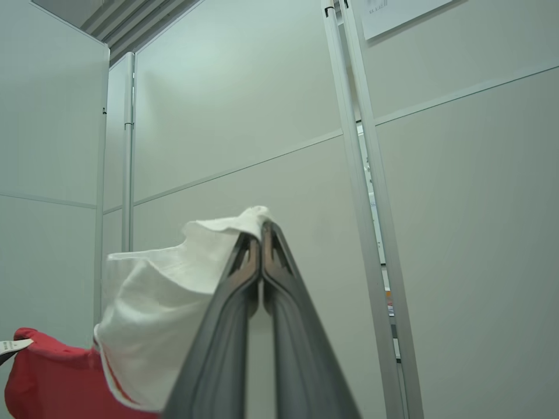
* **pixel (x=407, y=201) camera distance:** 63.4 centimeters.
* **camera depth of pixel (x=123, y=173):** 105.0 centimeters.
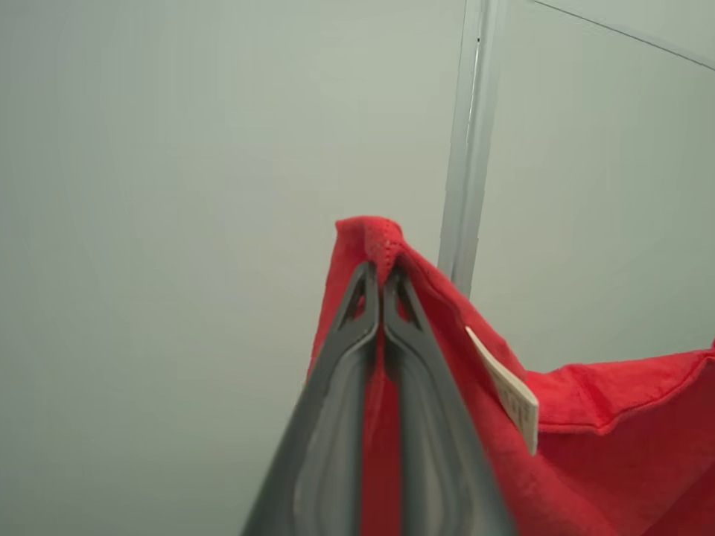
* **pixel (x=358, y=106) camera distance:** 48.3 centimeters.
* **camera depth of pixel (x=588, y=150):** 60.5 centimeters.
